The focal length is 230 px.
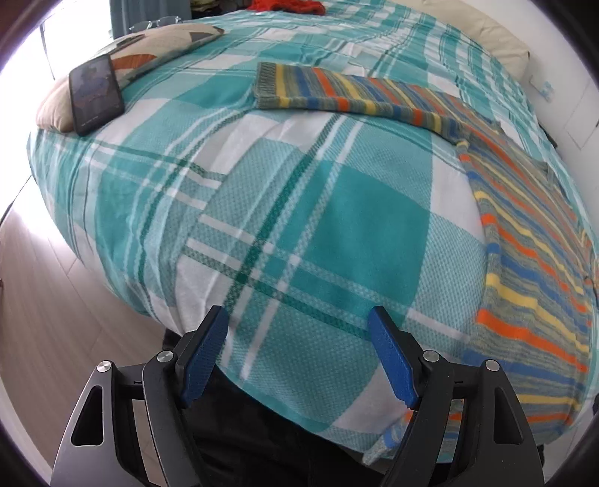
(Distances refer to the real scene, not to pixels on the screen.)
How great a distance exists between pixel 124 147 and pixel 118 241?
89 millimetres

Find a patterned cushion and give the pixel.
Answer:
(149, 56)

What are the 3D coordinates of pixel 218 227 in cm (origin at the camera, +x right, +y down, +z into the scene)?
(-4.5, -1.2, 12.8)

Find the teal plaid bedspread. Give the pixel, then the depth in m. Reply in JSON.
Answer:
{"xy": [299, 209], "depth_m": 0.135}

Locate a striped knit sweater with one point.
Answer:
(532, 239)

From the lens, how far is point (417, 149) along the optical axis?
0.176 metres

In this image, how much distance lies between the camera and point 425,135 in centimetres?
19.3

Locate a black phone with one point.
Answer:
[95,93]

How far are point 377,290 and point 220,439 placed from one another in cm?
18.3

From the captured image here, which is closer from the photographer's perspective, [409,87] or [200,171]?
[200,171]

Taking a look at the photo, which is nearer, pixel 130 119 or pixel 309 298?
pixel 309 298

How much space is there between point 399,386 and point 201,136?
19.6 cm

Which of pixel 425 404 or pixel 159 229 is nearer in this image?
pixel 425 404

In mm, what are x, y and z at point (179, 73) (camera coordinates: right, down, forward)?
(-164, -244, 223)

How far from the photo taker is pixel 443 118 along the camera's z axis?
195 mm

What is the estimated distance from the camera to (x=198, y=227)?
0.127m

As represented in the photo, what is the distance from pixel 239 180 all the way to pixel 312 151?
0.057 metres

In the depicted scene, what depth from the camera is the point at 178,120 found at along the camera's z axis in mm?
162

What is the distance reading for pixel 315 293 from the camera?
0.124 metres

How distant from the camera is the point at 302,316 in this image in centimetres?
12.3

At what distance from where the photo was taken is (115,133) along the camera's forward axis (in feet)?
0.537
